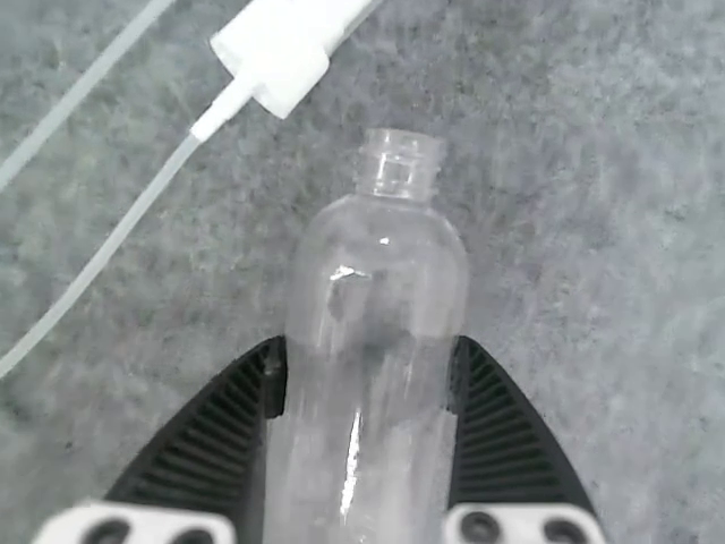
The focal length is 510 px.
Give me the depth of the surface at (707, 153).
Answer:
173 millimetres
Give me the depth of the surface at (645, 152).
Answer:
167 millimetres
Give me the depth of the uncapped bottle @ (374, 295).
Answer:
129 millimetres
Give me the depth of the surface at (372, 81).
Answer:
142 millimetres
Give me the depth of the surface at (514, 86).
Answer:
153 millimetres
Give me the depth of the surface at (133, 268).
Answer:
134 millimetres
